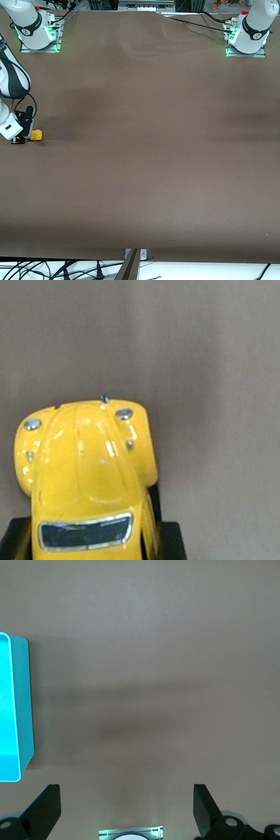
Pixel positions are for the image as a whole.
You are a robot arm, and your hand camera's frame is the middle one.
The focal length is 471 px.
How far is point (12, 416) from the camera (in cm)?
17.5
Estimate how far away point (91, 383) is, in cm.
17.3
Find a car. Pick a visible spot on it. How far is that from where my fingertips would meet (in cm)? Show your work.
Where the fingertips would meet: at (97, 547), depth ≈ 16.4 cm
Car: at (86, 538), depth ≈ 13.8 cm
Ahead = object depth − fingertip depth = 13.8 − 16.4 = -2.6 cm
Right of the fingertips ≈ -0.2 cm
Down from the fingertips ≈ -1.2 cm
Distance = √(ahead² + right² + down²) = √((-2.6)² + (-0.2)² + (-1.2)²) = 2.9 cm
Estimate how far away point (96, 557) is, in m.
0.138
